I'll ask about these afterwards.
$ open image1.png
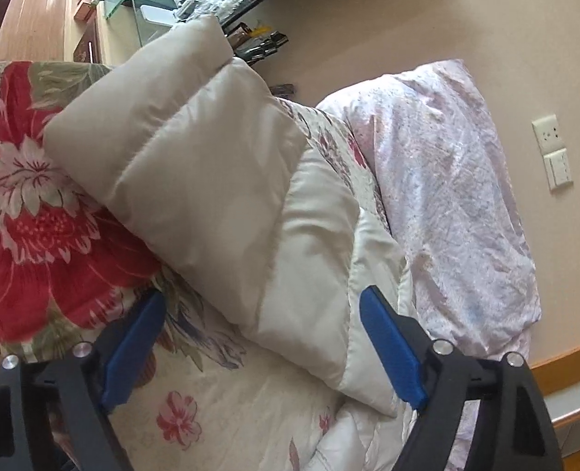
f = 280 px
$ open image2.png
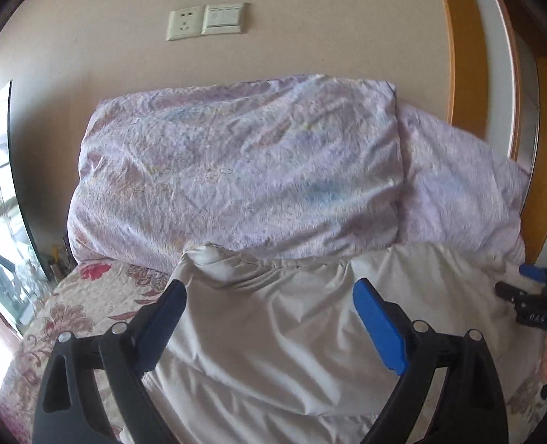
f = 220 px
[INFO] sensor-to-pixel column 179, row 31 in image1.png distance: 10 cm
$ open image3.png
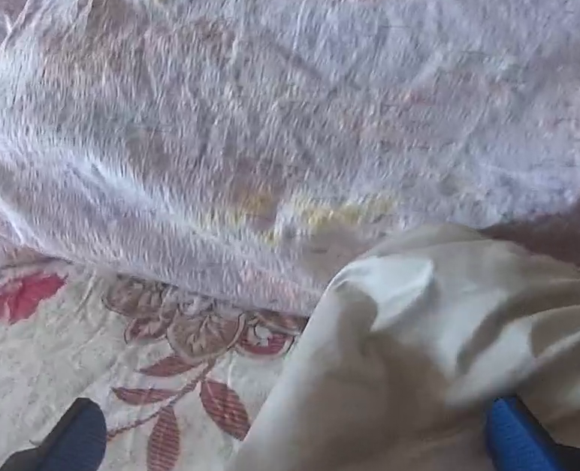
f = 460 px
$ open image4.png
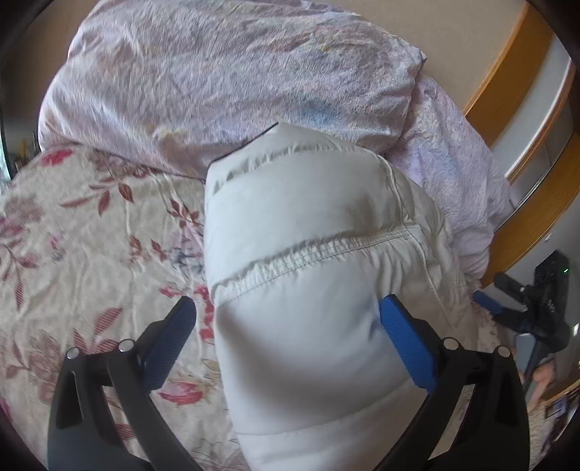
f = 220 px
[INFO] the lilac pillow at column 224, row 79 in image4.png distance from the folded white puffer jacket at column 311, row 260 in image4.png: 26 cm
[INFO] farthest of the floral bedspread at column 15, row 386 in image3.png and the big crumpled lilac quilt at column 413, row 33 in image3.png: The floral bedspread
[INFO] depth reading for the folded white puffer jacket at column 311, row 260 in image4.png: 12 cm
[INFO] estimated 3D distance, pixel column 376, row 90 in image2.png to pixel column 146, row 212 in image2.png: 46 cm
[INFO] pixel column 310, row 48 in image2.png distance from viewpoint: 34 cm
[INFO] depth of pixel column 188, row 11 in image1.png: 51 cm
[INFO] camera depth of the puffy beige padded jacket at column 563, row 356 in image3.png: 10 cm
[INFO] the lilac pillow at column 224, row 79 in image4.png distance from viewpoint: 23 cm
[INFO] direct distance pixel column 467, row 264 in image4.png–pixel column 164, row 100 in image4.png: 72 cm
